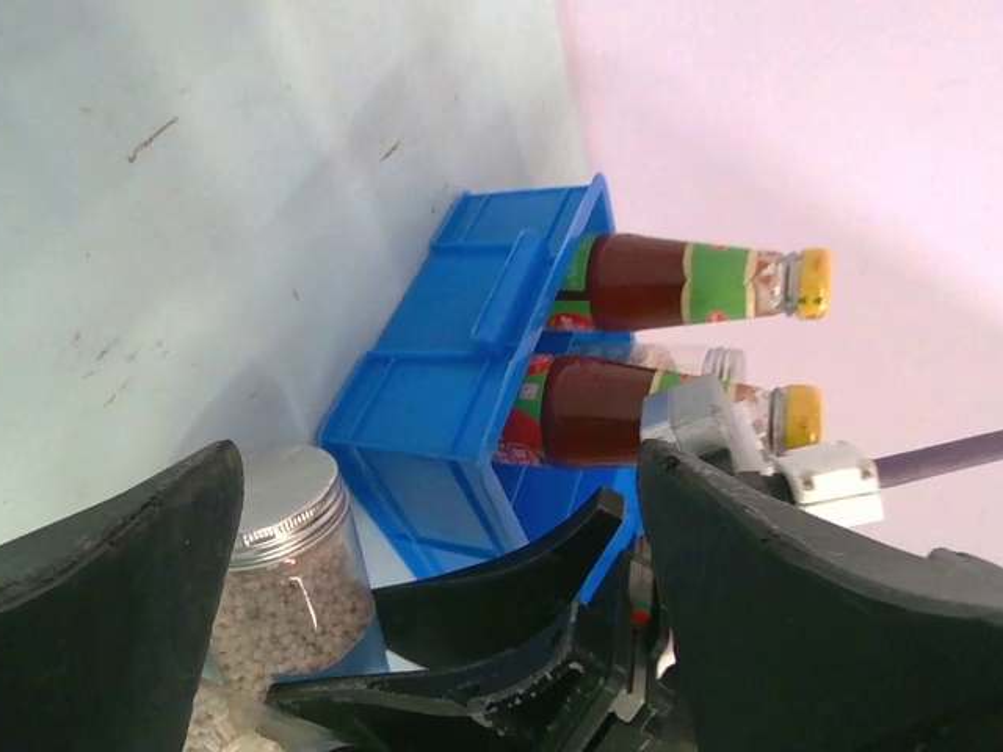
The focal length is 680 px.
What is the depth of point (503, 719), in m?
0.181
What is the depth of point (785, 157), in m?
0.538
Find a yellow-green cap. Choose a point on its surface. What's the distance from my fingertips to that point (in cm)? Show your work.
Where the fingertips would meet: pixel (438, 458), depth ≈ 14.9 cm
Yellow-green cap: pixel (817, 265), depth ≈ 30.3 cm
Ahead = object depth - fingertip depth = 30.3 - 14.9 = 15.4 cm
Right of the fingertips ≈ 17.0 cm
Down from the fingertips ≈ -6.9 cm
Total distance = √(ahead² + right² + down²) = √(15.4² + 17.0² + (-6.9)²) = 24.0 cm
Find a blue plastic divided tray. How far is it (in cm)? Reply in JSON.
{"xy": [458, 508], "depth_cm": 29.2}
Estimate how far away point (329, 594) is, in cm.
22.9
